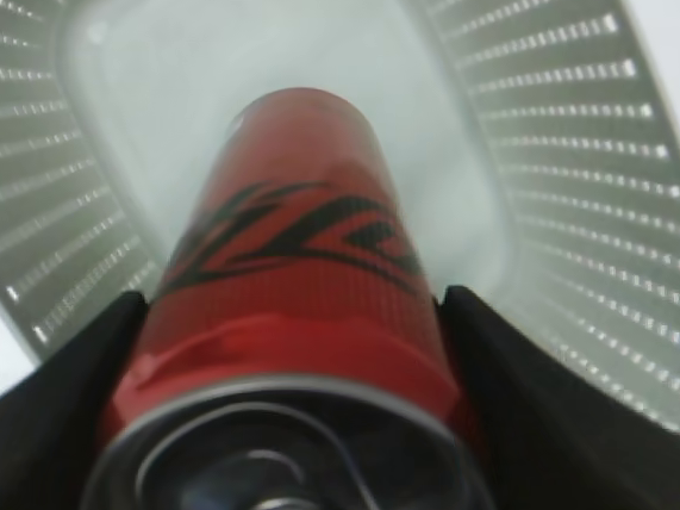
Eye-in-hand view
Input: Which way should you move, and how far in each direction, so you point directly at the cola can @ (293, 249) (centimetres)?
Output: 0.1 centimeters to the left, 3.3 centimeters up.
